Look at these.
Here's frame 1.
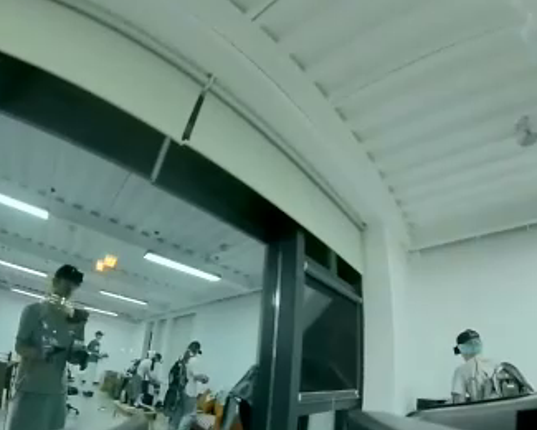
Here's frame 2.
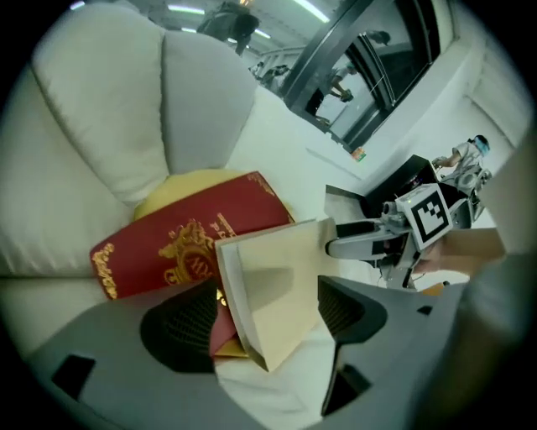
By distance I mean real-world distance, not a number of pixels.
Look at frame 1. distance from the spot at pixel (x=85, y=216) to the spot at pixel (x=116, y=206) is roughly 0.51m
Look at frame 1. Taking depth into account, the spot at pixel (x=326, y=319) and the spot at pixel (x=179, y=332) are 4.25m apart.
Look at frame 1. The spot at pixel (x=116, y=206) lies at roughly 2.59m from the camera.
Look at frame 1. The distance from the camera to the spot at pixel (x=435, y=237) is 2.48m.
